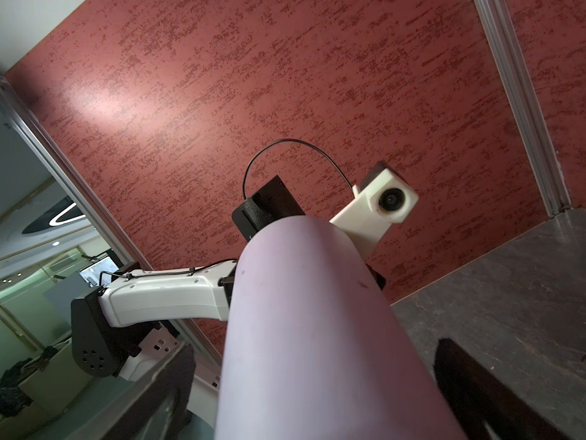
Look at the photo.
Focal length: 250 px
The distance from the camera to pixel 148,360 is 39 centimeters.
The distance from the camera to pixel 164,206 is 68 centimeters.
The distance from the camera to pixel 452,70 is 53 centimeters.
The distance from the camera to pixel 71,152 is 66 centimeters.
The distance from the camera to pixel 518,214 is 60 centimeters.
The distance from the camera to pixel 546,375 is 33 centimeters.
